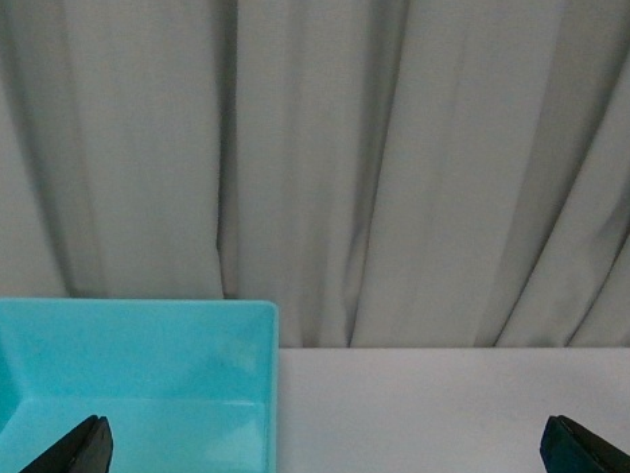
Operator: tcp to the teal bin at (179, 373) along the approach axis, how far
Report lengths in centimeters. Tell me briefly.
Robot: 29.6 cm or so.
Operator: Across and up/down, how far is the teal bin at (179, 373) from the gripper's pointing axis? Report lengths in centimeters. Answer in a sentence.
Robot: It's 8.6 cm left and 21.3 cm down.
